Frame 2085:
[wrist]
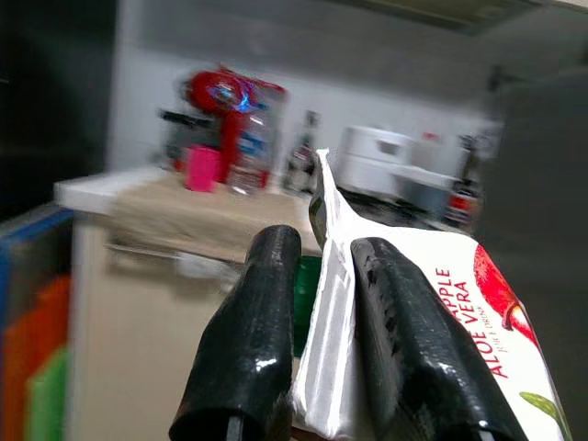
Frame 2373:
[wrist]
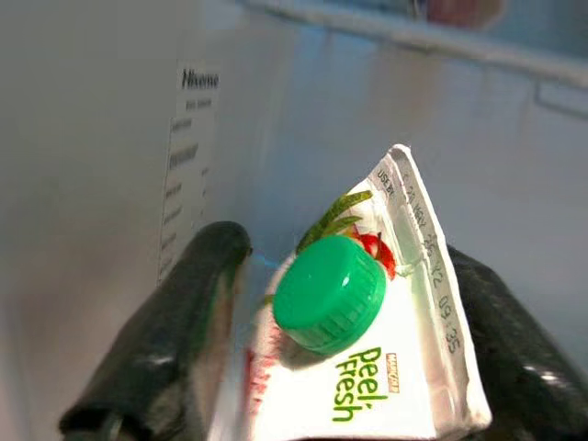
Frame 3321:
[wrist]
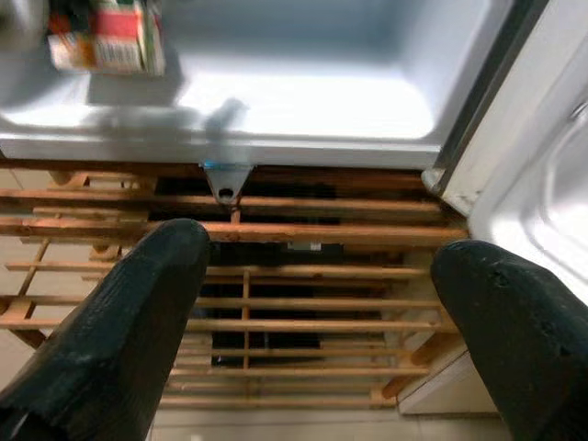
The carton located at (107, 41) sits 26.2 cm from the camera.
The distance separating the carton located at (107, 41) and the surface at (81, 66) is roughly 2.9 cm.
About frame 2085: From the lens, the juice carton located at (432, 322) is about 6.2 cm away.
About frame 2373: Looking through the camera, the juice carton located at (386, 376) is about 6.9 cm away.
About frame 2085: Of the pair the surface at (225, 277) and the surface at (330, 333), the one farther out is the surface at (225, 277).
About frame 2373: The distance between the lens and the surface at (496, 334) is 6.3 cm.
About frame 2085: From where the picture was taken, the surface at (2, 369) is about 56.7 cm away.
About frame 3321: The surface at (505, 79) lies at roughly 22.7 cm from the camera.
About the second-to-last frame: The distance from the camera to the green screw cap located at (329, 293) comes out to 7.5 cm.
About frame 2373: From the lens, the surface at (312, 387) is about 7.7 cm away.
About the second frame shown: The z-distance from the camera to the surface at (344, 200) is 10.1 cm.
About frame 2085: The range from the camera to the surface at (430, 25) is 100.5 cm.
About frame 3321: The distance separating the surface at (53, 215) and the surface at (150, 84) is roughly 13.8 cm.
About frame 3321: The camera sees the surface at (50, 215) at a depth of 29.3 cm.
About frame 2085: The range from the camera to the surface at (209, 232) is 60.6 cm.
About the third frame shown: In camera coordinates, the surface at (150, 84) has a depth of 32.9 cm.
